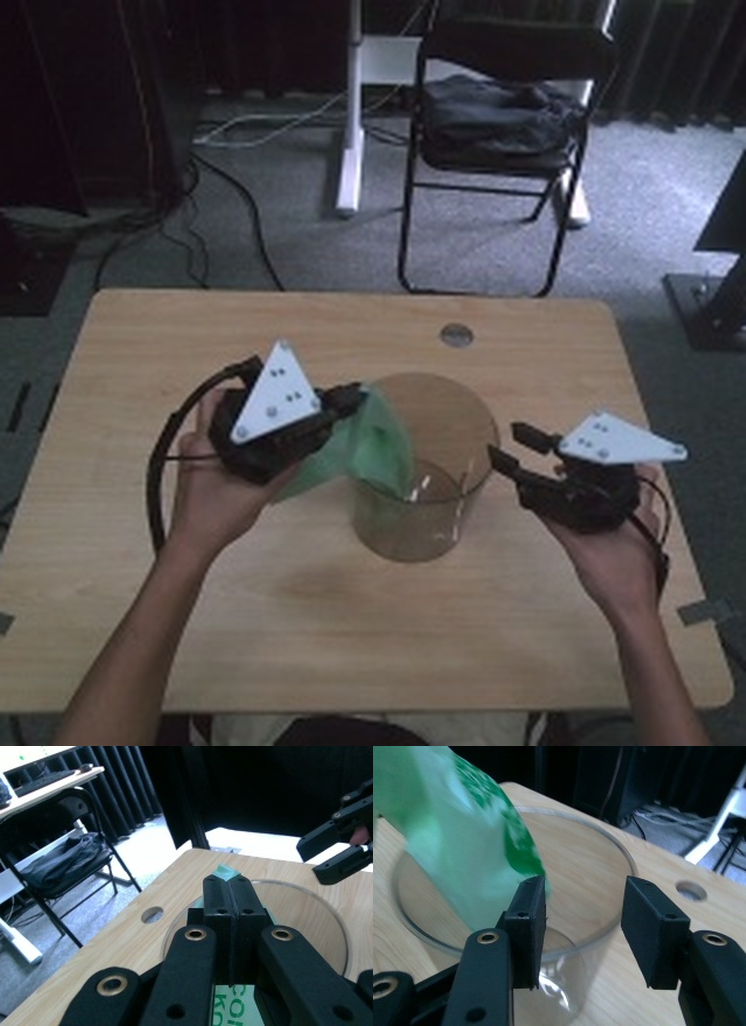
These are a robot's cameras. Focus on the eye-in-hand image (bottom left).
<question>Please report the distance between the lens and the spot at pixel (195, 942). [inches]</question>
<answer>I'd say 2.8 in.</answer>
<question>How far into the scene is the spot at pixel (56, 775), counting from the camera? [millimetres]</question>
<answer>I'd estimate 1510 mm.</answer>
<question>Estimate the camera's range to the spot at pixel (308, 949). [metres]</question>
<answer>The spot at pixel (308, 949) sits about 0.065 m away.</answer>
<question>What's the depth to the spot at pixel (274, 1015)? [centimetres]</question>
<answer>The camera is 6.9 cm from the spot at pixel (274, 1015).</answer>
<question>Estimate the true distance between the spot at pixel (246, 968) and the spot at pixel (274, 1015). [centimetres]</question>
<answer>roughly 1.7 cm</answer>
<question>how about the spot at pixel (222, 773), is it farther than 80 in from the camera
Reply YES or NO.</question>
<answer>NO</answer>
